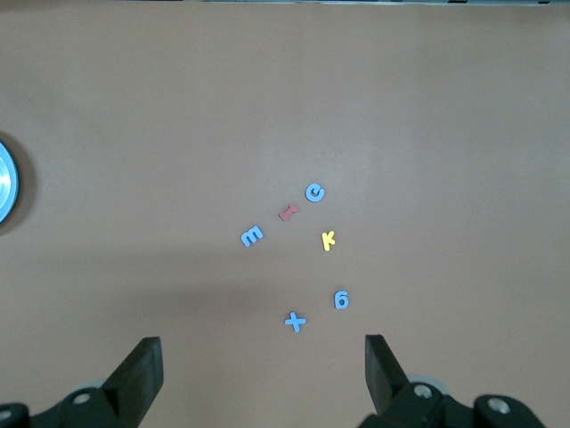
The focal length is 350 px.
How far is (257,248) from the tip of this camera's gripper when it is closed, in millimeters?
470

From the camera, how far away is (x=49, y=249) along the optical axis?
621 mm

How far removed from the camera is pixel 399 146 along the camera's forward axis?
2.068ft

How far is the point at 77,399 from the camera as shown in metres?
0.102

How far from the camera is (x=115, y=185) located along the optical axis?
2.033 ft

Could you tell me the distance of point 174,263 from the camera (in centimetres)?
62.8

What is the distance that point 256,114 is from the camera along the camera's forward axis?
62.2 cm

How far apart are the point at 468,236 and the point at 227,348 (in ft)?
1.617

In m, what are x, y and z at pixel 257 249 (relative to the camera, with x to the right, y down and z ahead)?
(-0.054, 0.062, 0.631)

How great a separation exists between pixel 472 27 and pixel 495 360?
0.624m

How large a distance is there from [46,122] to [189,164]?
10.46 inches

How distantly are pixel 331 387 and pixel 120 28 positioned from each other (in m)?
0.760

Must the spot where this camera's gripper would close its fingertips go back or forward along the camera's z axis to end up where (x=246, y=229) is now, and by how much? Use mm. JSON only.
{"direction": "forward", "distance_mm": 466}

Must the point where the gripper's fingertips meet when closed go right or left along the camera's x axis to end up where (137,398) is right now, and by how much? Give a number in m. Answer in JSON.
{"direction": "left", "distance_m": 0.044}

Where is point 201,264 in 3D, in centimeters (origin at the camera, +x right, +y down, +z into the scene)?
(-15.6, 8.9, 63.0)

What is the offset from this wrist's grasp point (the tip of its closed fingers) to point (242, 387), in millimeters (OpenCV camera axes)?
(-72, 261, 476)

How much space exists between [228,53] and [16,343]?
655mm

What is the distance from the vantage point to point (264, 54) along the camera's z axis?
61.8 centimetres

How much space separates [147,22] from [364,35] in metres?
0.391

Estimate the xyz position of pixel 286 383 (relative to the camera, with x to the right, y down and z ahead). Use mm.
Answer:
(-2, 315, 641)

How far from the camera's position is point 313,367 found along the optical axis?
2.104 ft

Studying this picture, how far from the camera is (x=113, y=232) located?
62.3cm
